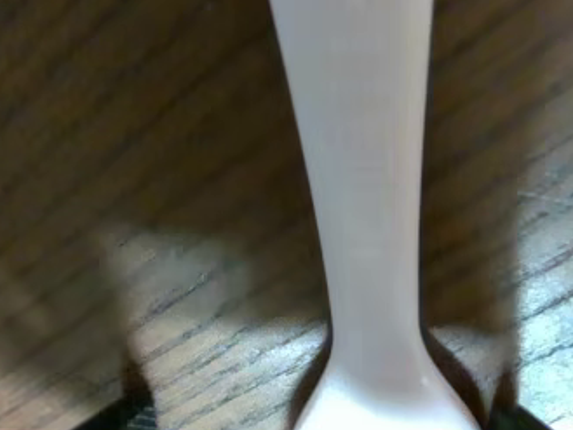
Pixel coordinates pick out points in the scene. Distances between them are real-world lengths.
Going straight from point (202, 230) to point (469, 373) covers 0.047 m.
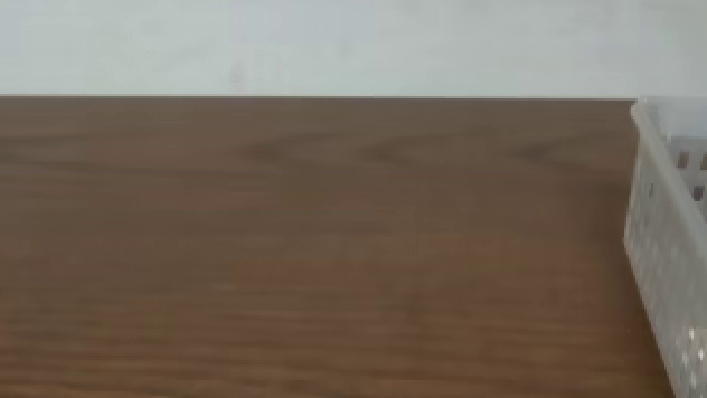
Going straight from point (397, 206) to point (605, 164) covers 0.168 m.
